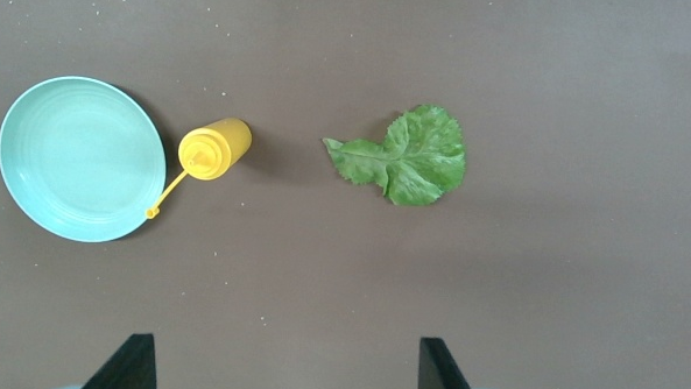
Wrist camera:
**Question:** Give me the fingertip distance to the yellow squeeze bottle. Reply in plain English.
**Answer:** About 26.3 centimetres from the yellow squeeze bottle.

